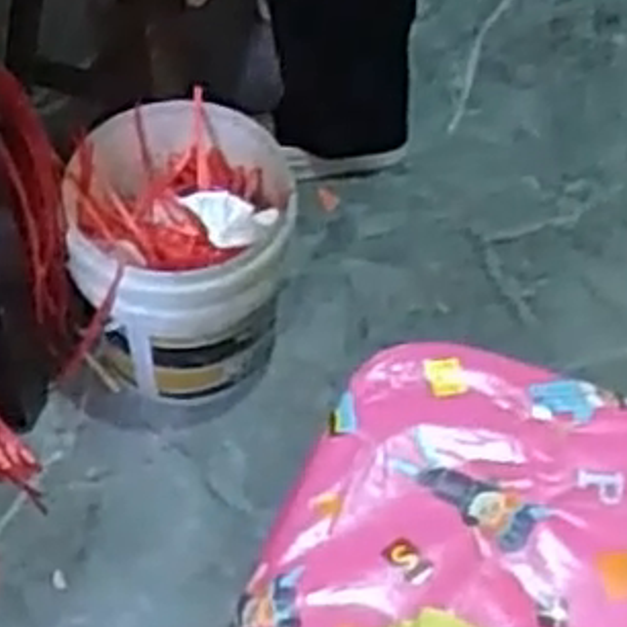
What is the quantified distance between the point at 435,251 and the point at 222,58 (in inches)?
17.00

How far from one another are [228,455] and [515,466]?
858 millimetres

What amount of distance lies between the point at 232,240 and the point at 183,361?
16.3cm

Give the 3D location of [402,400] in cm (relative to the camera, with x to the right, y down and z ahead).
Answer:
(4.5, 4.5, 69.1)

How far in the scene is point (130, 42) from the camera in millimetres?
1774

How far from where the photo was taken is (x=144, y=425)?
151.0 cm

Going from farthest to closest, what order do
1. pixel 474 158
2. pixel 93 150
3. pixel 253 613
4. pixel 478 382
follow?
1. pixel 474 158
2. pixel 93 150
3. pixel 478 382
4. pixel 253 613

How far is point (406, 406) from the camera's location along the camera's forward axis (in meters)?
0.691

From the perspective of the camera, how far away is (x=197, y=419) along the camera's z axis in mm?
1519

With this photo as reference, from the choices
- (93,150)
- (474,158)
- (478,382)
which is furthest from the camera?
(474,158)

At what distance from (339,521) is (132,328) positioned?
0.765 meters

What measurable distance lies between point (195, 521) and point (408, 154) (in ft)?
1.854

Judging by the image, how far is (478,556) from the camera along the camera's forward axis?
648 mm

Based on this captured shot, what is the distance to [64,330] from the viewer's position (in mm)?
1452

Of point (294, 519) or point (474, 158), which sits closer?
point (294, 519)

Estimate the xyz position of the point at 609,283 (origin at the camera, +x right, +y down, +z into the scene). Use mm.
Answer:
(349, -36, 1623)

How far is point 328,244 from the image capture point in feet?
5.392

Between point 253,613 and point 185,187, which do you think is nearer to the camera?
point 253,613

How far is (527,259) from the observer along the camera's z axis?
1.629 m

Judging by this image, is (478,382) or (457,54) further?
(457,54)

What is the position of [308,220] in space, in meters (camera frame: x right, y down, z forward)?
(-0.007, -0.116, 1.654)

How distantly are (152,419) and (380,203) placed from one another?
404 millimetres

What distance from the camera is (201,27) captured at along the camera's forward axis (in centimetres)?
180.6
